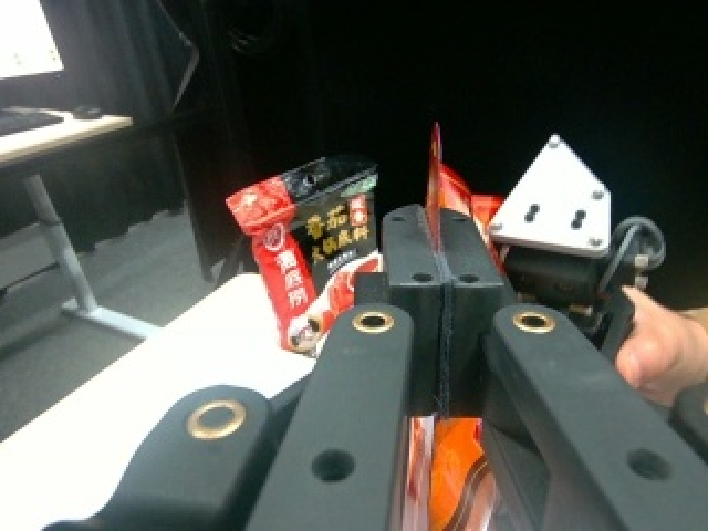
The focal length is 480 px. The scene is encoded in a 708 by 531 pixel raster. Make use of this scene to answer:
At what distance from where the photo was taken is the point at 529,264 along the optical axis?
0.23 metres

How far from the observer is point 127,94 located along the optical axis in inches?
91.08

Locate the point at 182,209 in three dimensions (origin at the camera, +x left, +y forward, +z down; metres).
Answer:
(0.953, 2.778, -0.316)

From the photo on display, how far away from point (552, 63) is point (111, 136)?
1.08 metres

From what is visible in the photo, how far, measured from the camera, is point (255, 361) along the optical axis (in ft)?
1.80

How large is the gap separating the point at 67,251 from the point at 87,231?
0.66m

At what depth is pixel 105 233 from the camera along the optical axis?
243.7 cm

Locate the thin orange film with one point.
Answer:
(434, 175)

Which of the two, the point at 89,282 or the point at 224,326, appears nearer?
the point at 224,326

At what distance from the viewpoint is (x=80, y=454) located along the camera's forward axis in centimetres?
46.2

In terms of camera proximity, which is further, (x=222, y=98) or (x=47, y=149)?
(x=222, y=98)

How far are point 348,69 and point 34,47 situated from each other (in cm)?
116.0

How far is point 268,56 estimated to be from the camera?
130.6 cm

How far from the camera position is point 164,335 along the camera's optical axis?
61.3 centimetres

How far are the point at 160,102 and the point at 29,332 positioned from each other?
4.099 ft

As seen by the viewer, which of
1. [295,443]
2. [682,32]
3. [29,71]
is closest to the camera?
[295,443]

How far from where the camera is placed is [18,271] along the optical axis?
171.0 centimetres

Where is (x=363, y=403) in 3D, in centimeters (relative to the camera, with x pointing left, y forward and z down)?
(-0.1, 6.0, 1.7)
